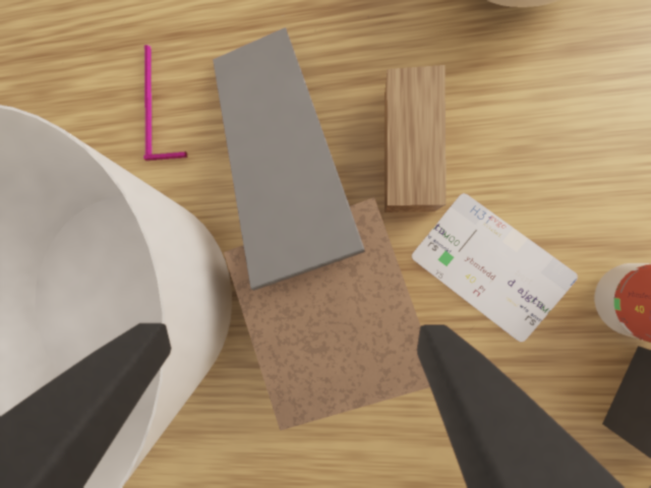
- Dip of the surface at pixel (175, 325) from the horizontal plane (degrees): 79
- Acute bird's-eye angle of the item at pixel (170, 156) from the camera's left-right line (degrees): 88
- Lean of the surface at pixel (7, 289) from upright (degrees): 11
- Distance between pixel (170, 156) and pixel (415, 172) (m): 0.172
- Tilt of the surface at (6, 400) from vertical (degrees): 11
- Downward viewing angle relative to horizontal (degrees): 82
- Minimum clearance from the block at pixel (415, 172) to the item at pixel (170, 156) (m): 0.142
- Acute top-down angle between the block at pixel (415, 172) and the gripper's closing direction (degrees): 90
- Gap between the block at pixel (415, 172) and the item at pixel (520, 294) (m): 0.006
